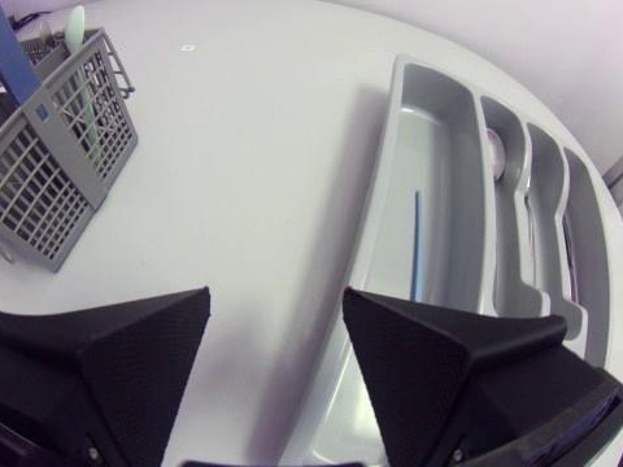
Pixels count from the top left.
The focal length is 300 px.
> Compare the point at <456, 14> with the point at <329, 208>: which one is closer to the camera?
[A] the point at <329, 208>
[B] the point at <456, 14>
A
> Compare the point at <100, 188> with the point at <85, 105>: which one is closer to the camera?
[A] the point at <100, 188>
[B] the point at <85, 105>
B
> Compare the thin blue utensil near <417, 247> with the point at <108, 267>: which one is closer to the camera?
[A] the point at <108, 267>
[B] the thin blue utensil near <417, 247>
A
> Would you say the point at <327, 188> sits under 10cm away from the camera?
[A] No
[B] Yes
A
